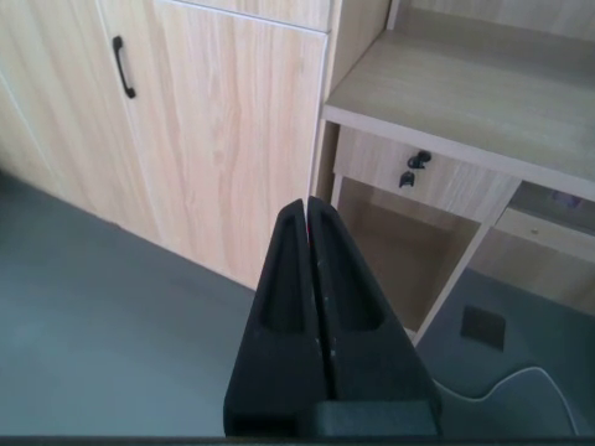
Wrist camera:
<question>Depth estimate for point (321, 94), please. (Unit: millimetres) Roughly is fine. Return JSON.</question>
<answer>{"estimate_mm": 648}</answer>
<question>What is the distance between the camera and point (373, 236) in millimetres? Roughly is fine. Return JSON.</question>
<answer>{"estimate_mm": 1176}</answer>
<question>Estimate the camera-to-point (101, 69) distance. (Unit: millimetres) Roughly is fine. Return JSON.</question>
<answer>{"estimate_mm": 758}</answer>
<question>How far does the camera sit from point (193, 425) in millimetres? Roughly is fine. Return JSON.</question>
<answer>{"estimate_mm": 871}</answer>
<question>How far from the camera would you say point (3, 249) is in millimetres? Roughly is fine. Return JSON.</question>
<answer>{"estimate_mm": 1084}</answer>
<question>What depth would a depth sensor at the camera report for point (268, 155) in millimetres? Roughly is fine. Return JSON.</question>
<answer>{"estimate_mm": 757}</answer>
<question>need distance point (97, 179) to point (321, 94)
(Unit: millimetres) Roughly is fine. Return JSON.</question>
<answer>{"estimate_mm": 667}</answer>
